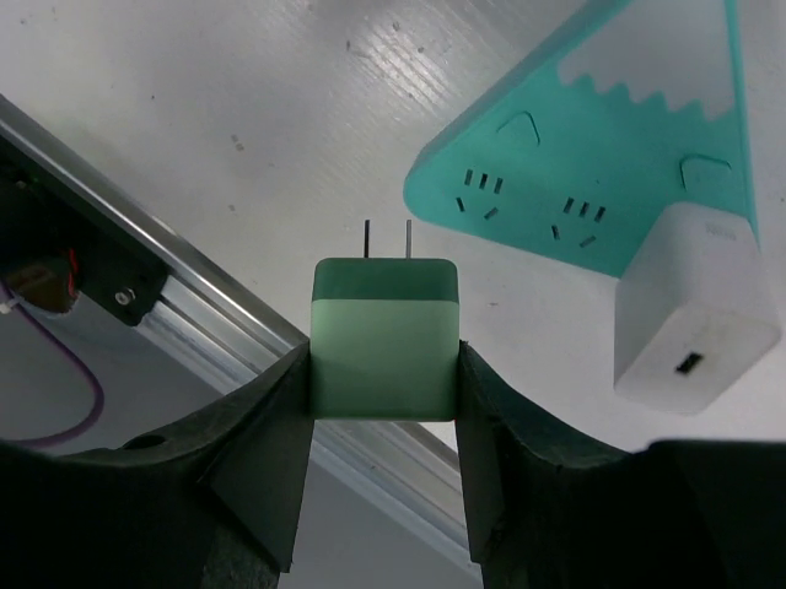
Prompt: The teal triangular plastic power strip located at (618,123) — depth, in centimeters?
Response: Around 16.6 cm.

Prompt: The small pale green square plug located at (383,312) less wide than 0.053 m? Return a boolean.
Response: True

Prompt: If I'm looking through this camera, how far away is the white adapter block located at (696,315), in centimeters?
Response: 14.3 cm.

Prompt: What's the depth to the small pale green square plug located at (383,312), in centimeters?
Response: That's 13.1 cm.

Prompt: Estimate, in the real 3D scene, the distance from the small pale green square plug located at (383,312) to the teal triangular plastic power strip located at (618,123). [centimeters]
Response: My estimate is 10.8 cm.

